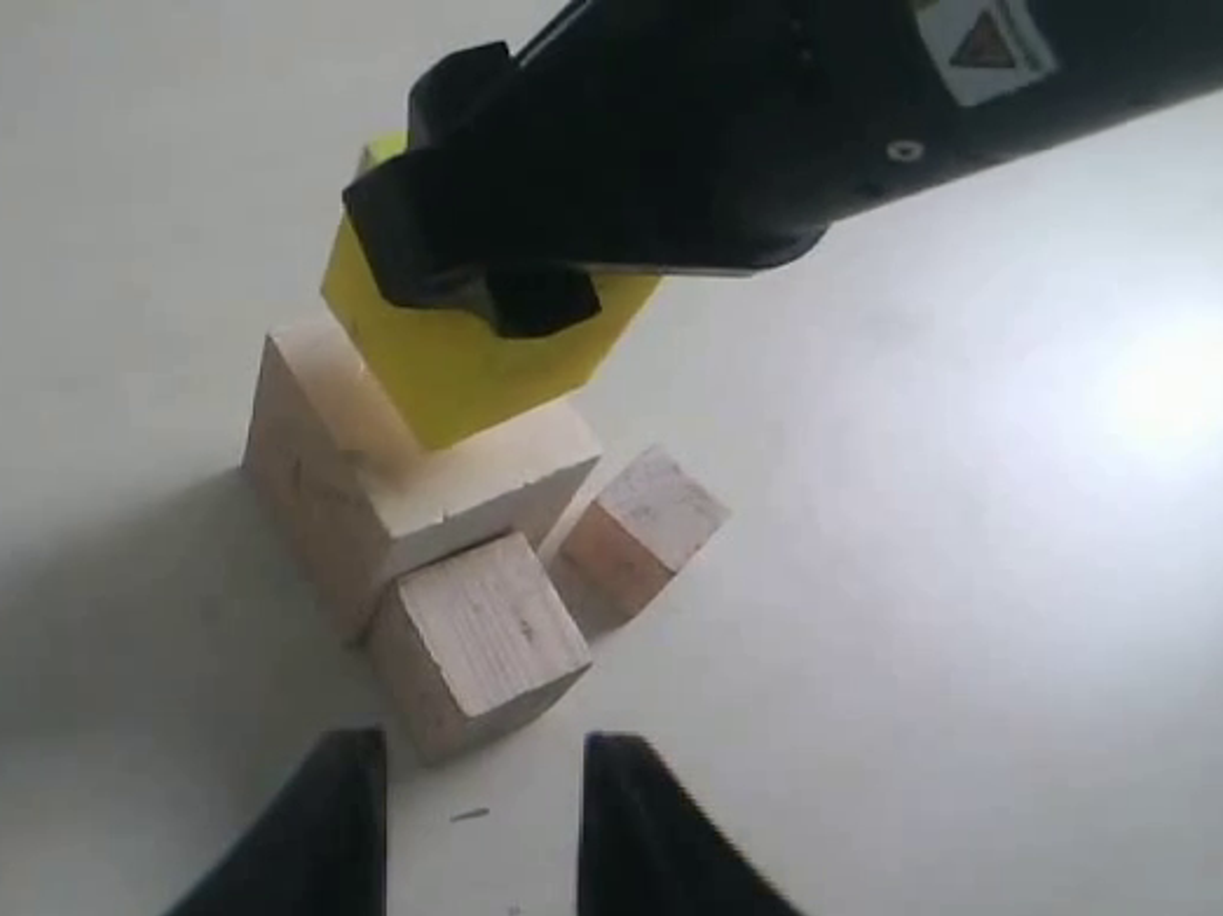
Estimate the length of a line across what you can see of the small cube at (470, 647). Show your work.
True span: about 6.8 cm
Endpoints: (387, 693), (560, 599)
Span in pixels = sqrt((560 - 387)^2 + (693 - 599)^2) = 197 px
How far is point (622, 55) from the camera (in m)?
0.20
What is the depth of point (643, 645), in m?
0.43
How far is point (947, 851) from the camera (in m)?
0.42
